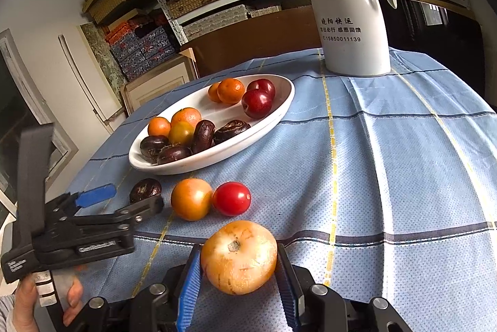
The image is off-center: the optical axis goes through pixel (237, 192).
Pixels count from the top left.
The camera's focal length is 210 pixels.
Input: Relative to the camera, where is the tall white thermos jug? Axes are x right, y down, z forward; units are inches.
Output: (6.8, -11.1, 9.4)
